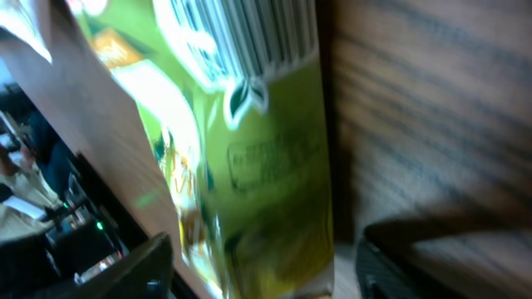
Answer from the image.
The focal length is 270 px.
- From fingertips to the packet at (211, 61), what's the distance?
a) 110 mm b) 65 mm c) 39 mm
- b) 65 mm
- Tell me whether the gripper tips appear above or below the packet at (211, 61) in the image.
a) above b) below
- b) below
